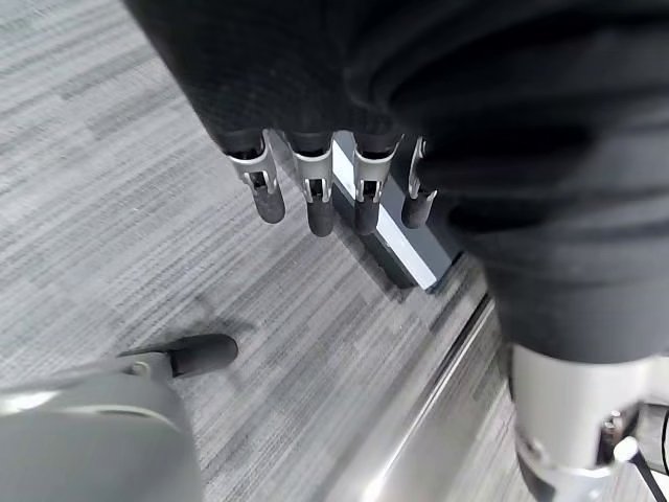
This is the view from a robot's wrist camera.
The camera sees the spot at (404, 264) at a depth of 0.58m.
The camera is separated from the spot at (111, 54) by 0.59m.
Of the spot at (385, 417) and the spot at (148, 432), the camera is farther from the spot at (385, 417).
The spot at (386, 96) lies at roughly 0.06m from the camera.
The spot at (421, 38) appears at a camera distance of 0.05m.
